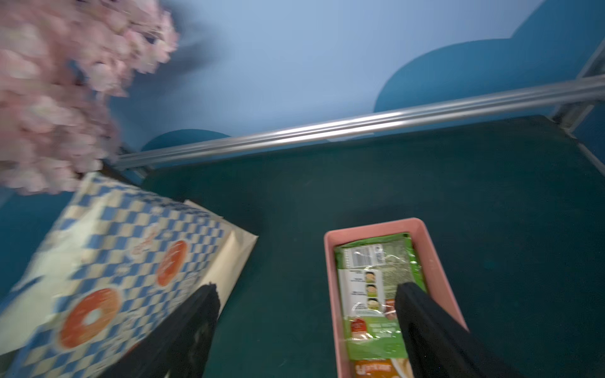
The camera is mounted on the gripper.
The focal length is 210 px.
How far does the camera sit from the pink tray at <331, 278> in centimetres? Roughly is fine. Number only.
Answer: 32
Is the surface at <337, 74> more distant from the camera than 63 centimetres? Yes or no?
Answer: no
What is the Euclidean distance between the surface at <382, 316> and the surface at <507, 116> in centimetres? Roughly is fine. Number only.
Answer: 54
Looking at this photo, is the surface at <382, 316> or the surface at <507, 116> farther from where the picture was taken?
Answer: surface at <507, 116>
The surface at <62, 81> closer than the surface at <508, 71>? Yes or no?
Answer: yes
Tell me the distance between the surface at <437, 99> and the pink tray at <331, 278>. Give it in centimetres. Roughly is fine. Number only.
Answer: 44
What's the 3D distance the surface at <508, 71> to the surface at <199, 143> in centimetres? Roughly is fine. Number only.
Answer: 77
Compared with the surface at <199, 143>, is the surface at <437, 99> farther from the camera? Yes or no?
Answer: no
